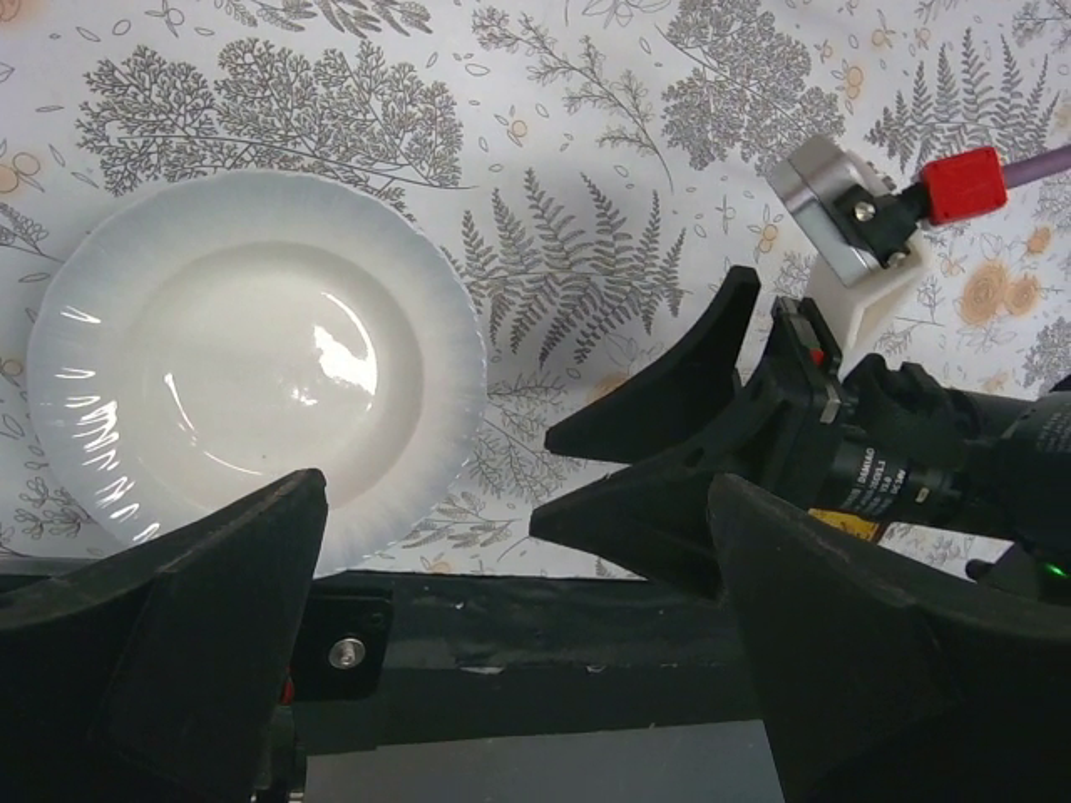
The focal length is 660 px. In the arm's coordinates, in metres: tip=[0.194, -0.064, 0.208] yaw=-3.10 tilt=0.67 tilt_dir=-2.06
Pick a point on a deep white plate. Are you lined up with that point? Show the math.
Deep white plate: pixel (255, 327)
Going straight down, the gripper lands at: (375, 335)
Offset right in the image ≈ -0.053 m
Offset up in the image ≈ 0.006 m
Image right, in the arm's axes = (cos(yaw), sin(yaw)) = (cos(-3.10), sin(-3.10)) = (-0.999, -0.042)
Image up, in the arm's axes = (-sin(yaw), cos(yaw)) = (0.042, -0.999)
Move = offset right × image right + offset up × image up = -0.053 × (-0.999, -0.042) + 0.006 × (0.042, -0.999) = (0.053, -0.004) m
New position = tip + move = (0.194, -0.064) + (0.053, -0.004) = (0.247, -0.068) m
Distance to move = √(0.053² + (-0.004)²) = 0.053 m
Lined up (within 0.02 m)? 0.053 ≥ 0.02, so no
